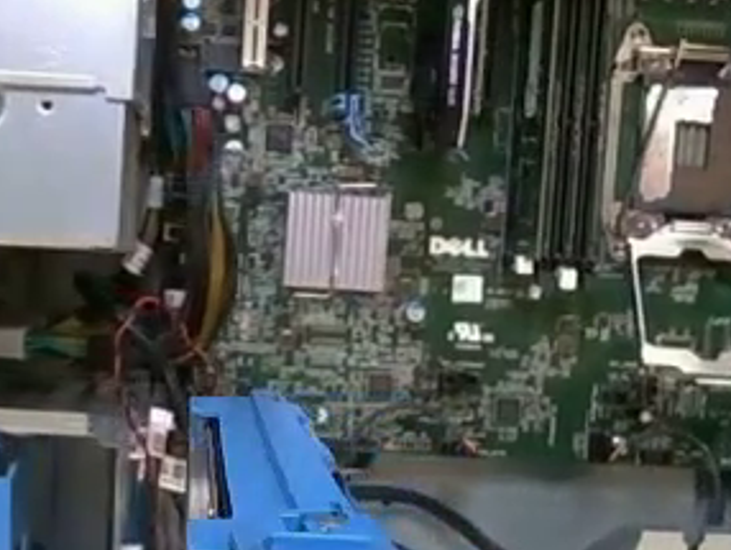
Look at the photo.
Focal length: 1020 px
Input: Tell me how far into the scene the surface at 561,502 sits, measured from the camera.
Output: about 0.497 metres
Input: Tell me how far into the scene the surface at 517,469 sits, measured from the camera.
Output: about 0.492 metres
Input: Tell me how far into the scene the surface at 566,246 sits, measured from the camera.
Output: about 0.482 metres
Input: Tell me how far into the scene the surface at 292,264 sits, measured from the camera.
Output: about 0.456 metres
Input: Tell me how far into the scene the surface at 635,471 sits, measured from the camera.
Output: about 0.505 metres
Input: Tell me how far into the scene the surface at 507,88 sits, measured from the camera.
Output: about 0.480 metres
